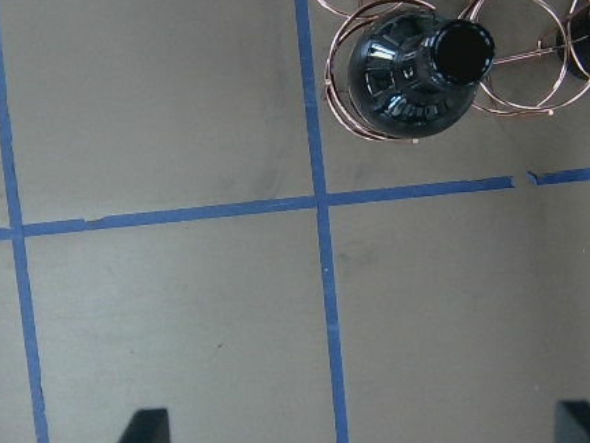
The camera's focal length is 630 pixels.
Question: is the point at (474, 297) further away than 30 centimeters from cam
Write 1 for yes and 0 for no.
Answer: 1

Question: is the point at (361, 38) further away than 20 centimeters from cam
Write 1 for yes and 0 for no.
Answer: 1

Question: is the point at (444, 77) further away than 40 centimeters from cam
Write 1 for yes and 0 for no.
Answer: 0

